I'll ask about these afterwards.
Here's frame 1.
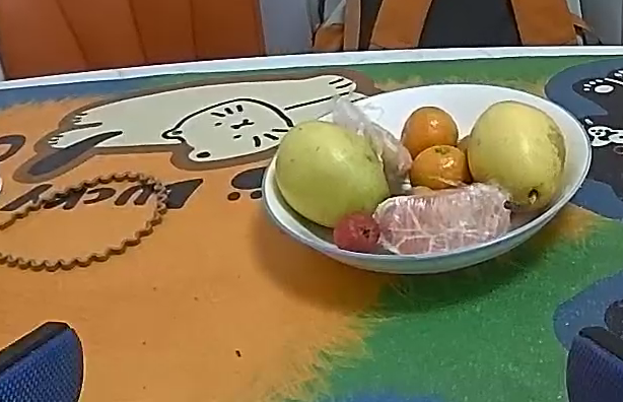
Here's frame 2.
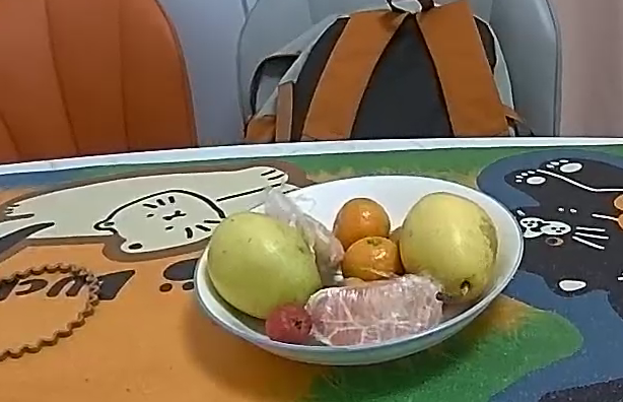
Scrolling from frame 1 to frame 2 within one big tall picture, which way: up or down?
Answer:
up
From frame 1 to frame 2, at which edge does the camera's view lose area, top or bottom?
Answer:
bottom
